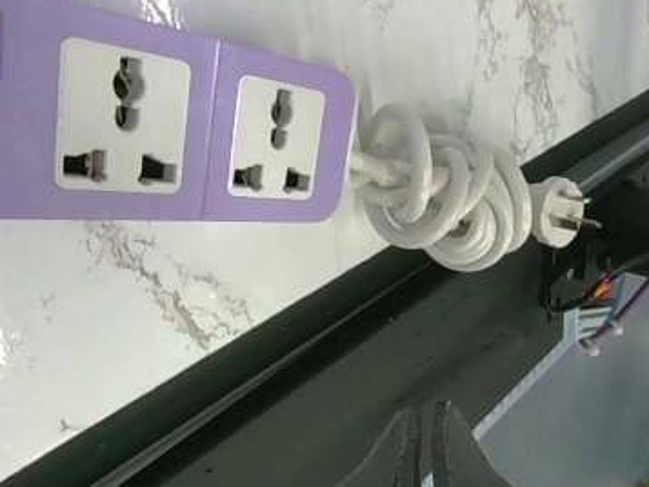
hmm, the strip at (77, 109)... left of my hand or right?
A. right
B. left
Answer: B.
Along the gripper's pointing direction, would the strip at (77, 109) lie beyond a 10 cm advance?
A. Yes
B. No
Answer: B.
